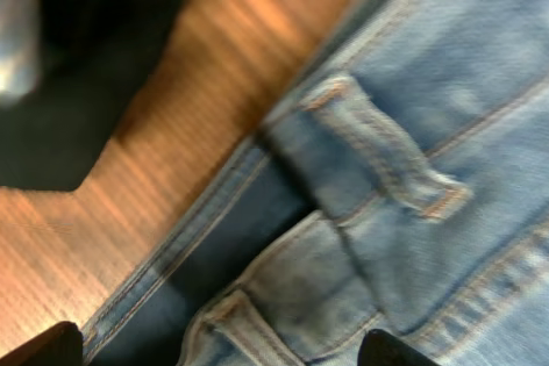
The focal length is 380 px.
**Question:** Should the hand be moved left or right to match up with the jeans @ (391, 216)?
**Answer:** Right.

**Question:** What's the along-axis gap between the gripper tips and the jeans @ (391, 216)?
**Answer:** Around 44 millimetres.

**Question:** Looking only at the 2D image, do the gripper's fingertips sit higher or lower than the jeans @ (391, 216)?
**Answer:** Lower.

